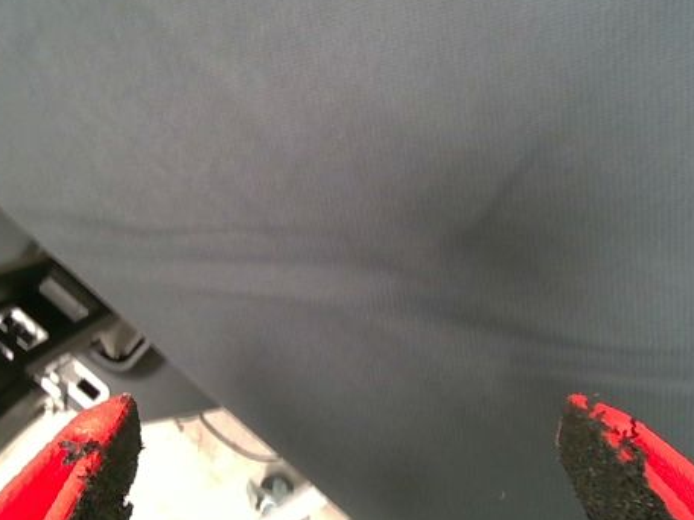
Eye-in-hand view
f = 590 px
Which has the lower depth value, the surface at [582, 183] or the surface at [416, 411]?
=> The surface at [582, 183] is closer.
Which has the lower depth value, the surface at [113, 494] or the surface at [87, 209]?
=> The surface at [113, 494] is closer.
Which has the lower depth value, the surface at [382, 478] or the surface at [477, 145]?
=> The surface at [477, 145] is closer.
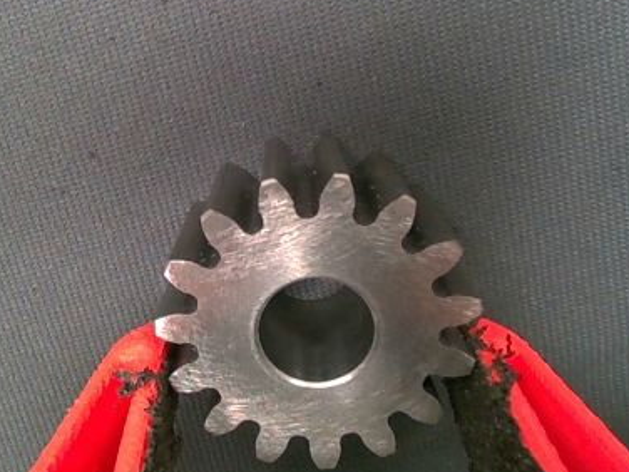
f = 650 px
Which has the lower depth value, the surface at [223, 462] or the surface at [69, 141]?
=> The surface at [69, 141] is closer.
